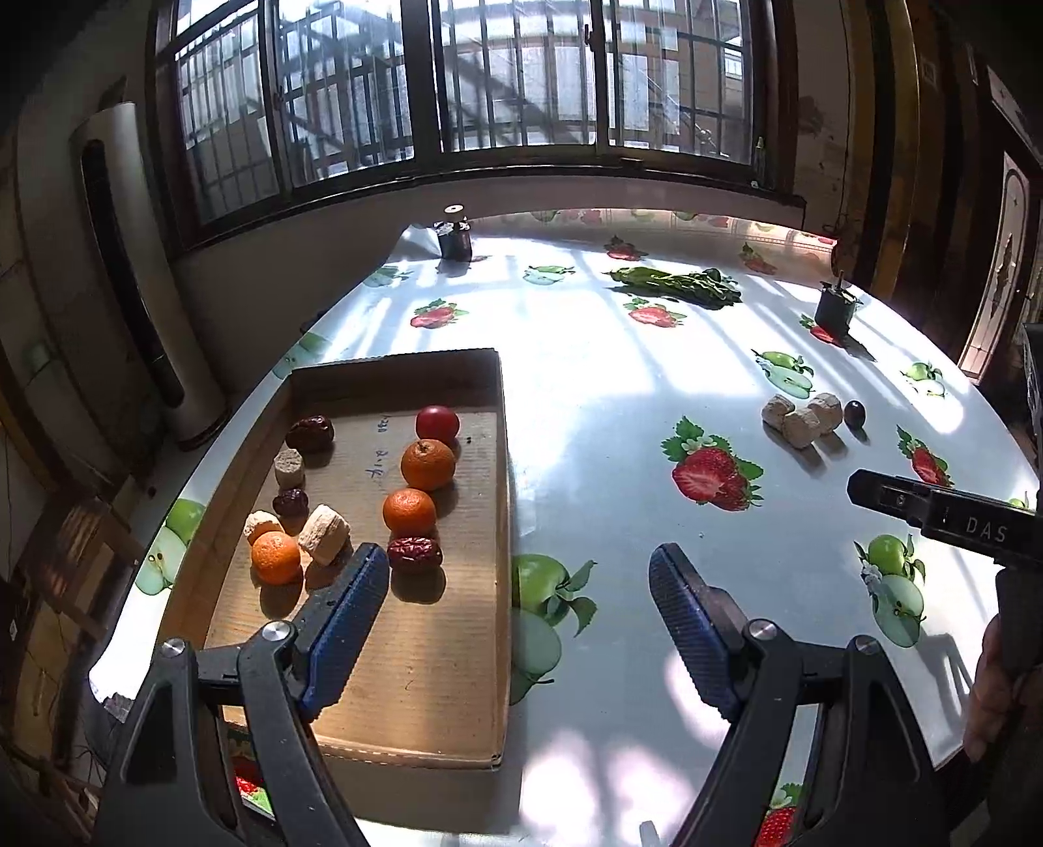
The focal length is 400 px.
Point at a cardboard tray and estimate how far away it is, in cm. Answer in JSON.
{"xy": [425, 695], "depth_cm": 16.4}
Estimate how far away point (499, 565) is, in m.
0.218
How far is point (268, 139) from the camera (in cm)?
102.8
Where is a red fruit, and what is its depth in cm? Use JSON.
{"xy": [701, 477], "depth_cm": 26.1}
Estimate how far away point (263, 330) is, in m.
1.503
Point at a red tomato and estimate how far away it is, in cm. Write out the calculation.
Location: (436, 421)
Opposite edges: (417, 419), (459, 428)
Apparent size = √((459 − 417)² + (428 − 419)²) = 43 px
Actual size ≈ 3.1 cm
Distance from the camera = focal length × actual size / apparent size = 400 × 3.1 / 43 = 28.8 cm
